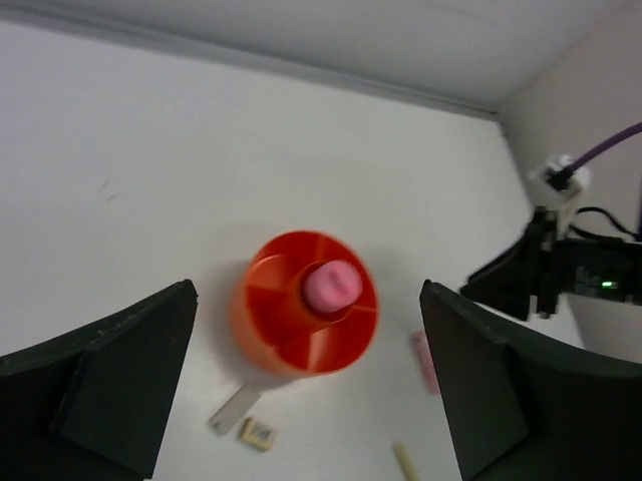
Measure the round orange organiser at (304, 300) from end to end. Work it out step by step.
Physical size: about 14.9 cm
Edges: (304, 231), (304, 376)
Size in pixels = 376 - 231 = 145 px
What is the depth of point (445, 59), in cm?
75.2
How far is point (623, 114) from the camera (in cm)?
70.4
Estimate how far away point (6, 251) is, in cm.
37.7
